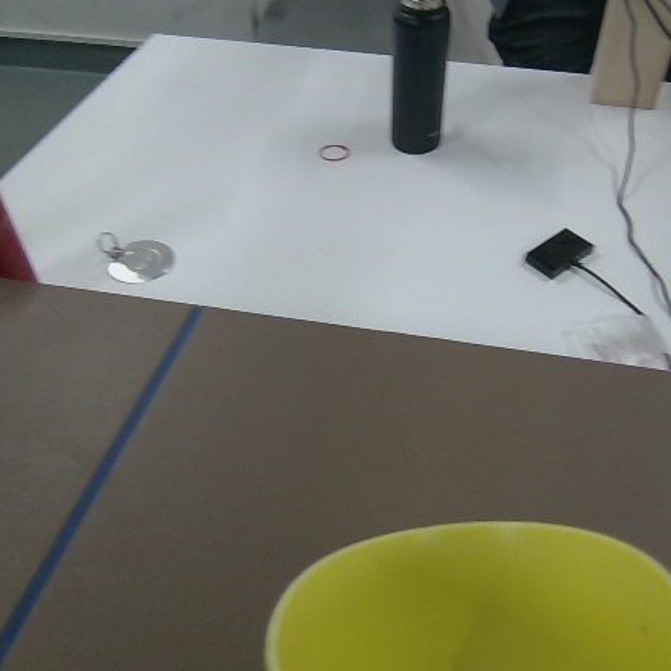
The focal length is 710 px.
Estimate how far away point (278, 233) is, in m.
0.72
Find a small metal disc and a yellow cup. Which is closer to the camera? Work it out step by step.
Small metal disc: at (142, 262), depth ≈ 67.8 cm
Yellow cup: at (459, 595), depth ≈ 15.9 cm
Compare the depths: 15.9 < 67.8
Closer to the camera: yellow cup
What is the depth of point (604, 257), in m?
0.71
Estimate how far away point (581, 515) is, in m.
0.47
